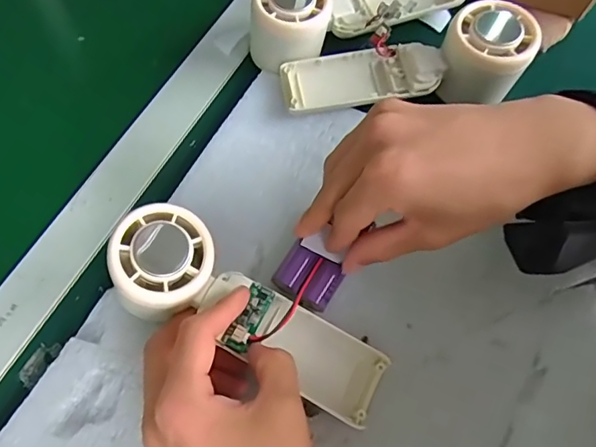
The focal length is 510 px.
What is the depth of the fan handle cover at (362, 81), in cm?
36.4
